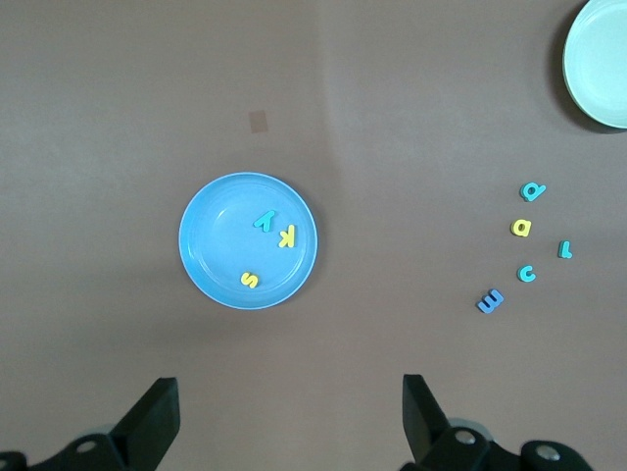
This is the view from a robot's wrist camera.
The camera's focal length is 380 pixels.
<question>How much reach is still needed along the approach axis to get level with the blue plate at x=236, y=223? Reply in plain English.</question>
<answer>Depth-wise, along the approach, the blue plate at x=236, y=223 lies in front of the fingers by 0.40m.</answer>
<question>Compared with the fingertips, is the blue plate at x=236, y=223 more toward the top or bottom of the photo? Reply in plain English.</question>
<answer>The blue plate at x=236, y=223 is closer to the top edge than the fingertips.</answer>
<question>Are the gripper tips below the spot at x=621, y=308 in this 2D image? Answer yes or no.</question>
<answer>Yes.</answer>
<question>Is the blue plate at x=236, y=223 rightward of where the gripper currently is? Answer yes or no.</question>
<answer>no</answer>
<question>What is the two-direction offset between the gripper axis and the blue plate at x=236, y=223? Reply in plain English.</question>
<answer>The alignment correction needed for the blue plate at x=236, y=223 in the tool frame is 0.11m left and 0.05m up.</answer>
